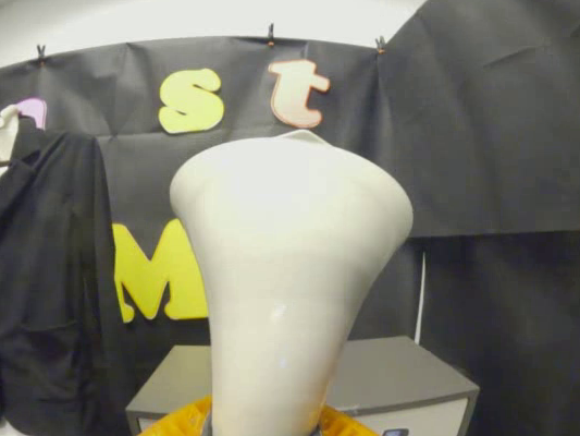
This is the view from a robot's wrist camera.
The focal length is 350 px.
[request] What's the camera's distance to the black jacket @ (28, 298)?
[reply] It's roughly 39.6 cm from the lens.
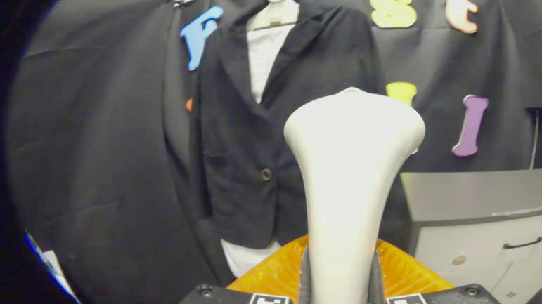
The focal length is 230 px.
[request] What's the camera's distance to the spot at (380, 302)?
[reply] It's roughly 6.0 cm from the lens.
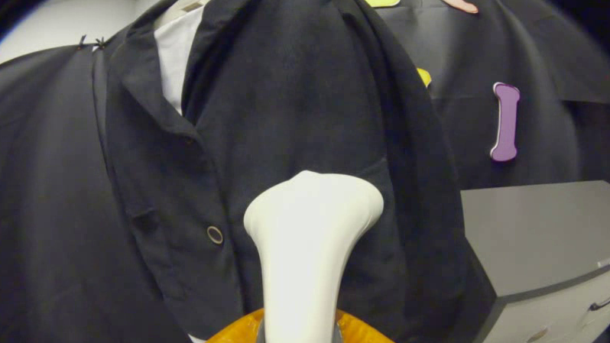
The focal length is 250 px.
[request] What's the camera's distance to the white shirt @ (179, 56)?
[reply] It's roughly 23.9 cm from the lens.
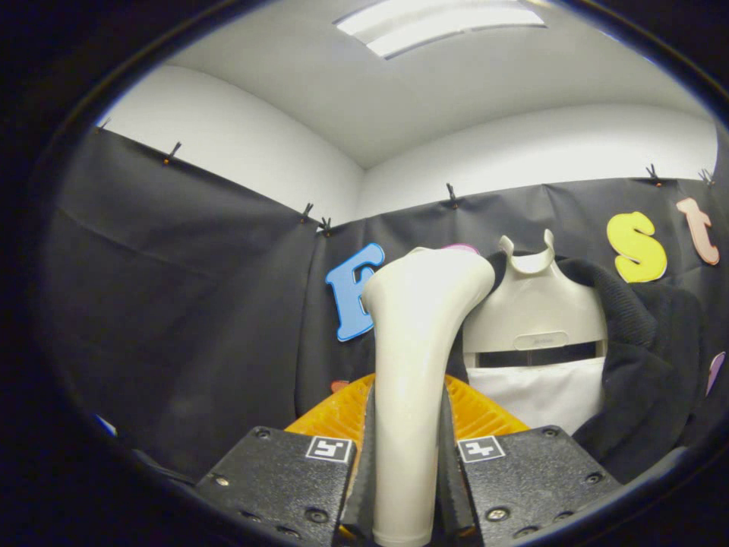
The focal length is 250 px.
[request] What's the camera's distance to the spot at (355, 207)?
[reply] It's roughly 169.5 cm from the lens.
